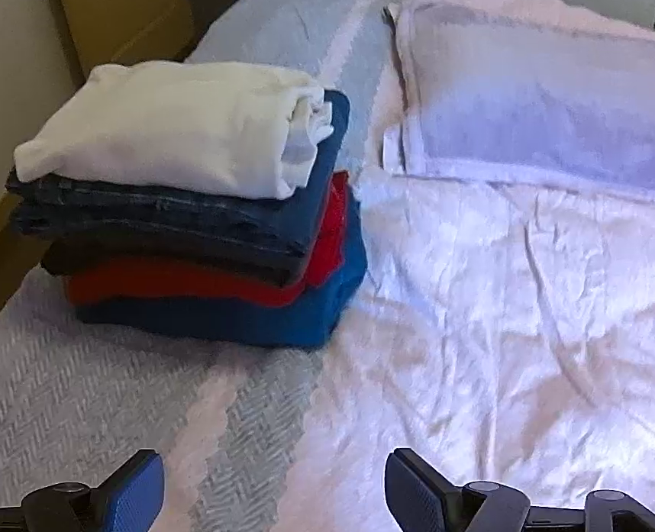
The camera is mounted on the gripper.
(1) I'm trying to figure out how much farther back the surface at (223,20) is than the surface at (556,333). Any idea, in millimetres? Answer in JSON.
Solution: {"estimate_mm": 462}
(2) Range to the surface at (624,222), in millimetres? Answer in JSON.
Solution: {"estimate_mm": 698}
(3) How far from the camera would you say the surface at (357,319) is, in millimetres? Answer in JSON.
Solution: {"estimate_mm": 586}
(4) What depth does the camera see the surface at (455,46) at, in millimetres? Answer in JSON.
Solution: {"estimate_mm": 814}
